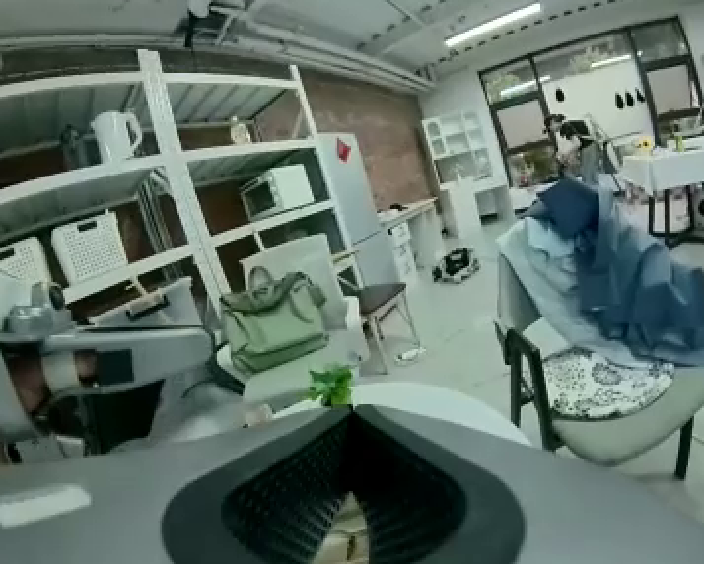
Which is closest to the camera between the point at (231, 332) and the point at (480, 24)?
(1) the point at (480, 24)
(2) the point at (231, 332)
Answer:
(2) the point at (231, 332)
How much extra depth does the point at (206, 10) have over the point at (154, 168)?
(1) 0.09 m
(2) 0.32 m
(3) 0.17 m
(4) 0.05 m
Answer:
(3) 0.17 m
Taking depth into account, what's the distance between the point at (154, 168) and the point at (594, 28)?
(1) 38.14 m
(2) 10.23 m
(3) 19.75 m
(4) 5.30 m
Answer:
(4) 5.30 m
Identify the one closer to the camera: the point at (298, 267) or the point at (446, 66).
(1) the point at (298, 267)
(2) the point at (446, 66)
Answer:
(1) the point at (298, 267)
